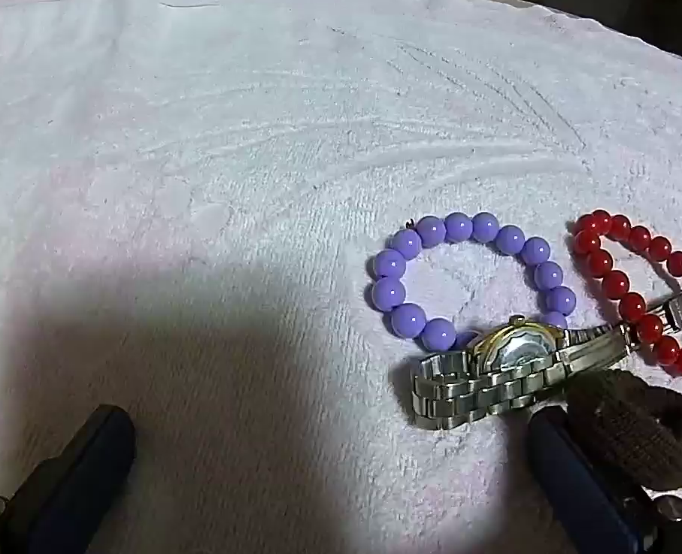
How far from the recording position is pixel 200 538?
3.39 inches

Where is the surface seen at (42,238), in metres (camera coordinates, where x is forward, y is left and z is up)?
(0.145, 0.110, 0.014)

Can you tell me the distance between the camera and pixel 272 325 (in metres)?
0.124

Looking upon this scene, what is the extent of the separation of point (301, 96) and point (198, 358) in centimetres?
14.7

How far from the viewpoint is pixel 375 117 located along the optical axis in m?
0.200

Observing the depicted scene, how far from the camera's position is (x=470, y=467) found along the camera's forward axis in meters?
0.100

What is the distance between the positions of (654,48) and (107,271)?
0.564 m

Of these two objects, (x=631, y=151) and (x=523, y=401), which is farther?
(x=631, y=151)

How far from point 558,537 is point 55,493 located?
0.109 metres

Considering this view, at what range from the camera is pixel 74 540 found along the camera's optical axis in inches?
2.67

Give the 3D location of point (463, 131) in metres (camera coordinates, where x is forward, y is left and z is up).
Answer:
(0.197, -0.056, 0.065)

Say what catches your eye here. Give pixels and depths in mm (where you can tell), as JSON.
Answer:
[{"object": "purple bead bracelet", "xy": [468, 282]}, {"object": "red bead bracelet", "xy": [652, 293]}, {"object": "brown hair tie", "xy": [629, 428]}, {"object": "steel watch", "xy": [509, 372], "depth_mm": 106}, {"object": "pale pink towel", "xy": [178, 124], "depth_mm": 194}]

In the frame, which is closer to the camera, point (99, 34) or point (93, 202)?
point (93, 202)

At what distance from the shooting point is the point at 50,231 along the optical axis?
0.481 feet

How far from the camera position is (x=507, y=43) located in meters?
0.301

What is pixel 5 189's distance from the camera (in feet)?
0.542

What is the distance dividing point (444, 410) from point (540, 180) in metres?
0.117

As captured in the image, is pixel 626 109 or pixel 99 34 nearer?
pixel 626 109
